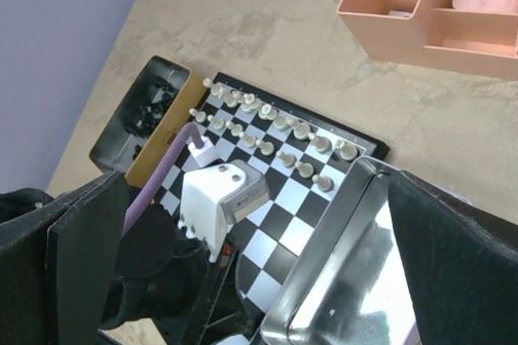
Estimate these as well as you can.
<question>How far must the arm move sideways so the gripper is aligned with the checkered board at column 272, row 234? Answer in m. Use signs: + is left.</question>
<answer>-0.014</answer>
<question>If the end effector travels 0.3 m straight along where it's pointed, does it stop short of the checkered board?</question>
<answer>No</answer>
